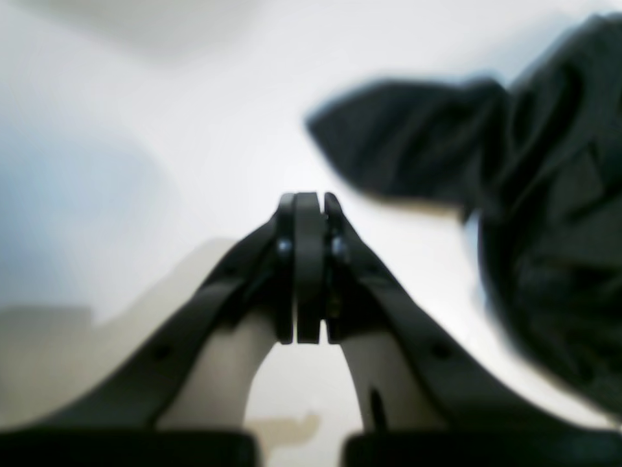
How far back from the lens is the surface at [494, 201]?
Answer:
Approximately 19.6 cm.
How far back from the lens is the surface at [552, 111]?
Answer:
Approximately 19.9 cm.
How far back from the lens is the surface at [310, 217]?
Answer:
Approximately 10.2 cm.
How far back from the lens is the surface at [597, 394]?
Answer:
Approximately 21.4 cm.
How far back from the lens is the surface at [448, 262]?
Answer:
Approximately 19.6 cm.
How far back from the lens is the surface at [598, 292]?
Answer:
Approximately 21.3 cm.
